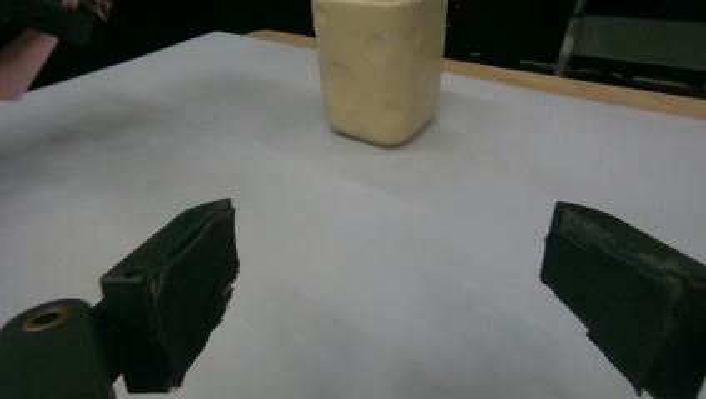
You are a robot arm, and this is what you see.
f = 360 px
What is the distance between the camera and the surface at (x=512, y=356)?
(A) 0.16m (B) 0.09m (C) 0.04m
(A)
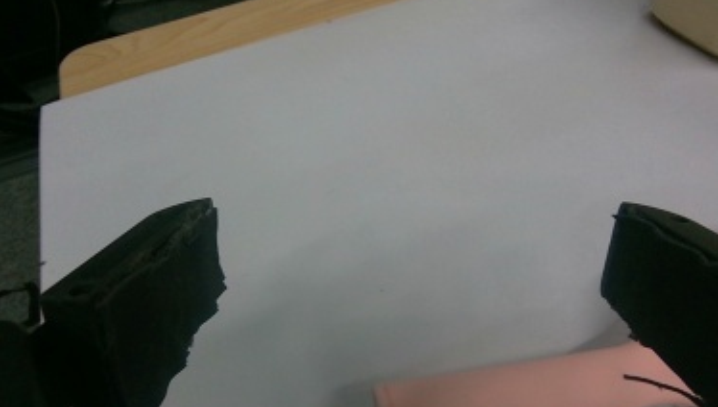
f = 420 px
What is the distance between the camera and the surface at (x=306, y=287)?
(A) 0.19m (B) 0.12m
(A)
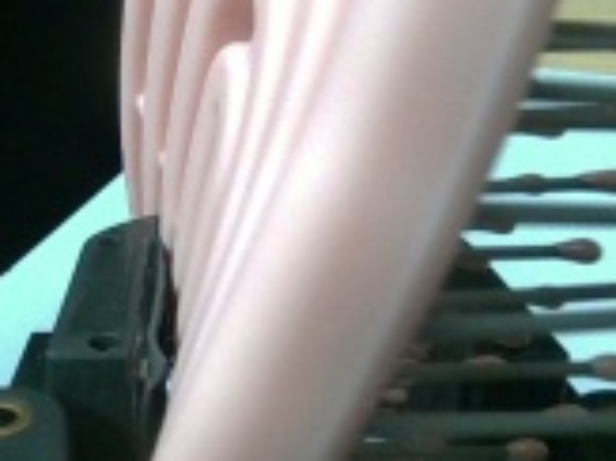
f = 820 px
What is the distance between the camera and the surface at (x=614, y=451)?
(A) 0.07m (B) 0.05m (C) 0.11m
(A)
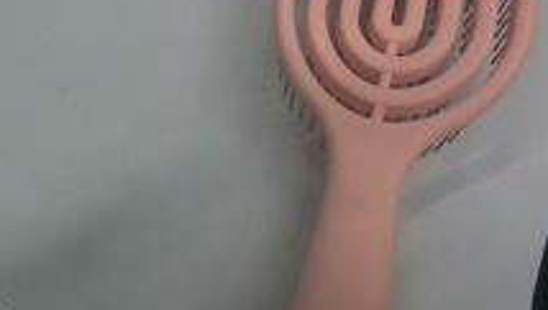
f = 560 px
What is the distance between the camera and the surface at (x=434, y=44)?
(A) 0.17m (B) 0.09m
(A)
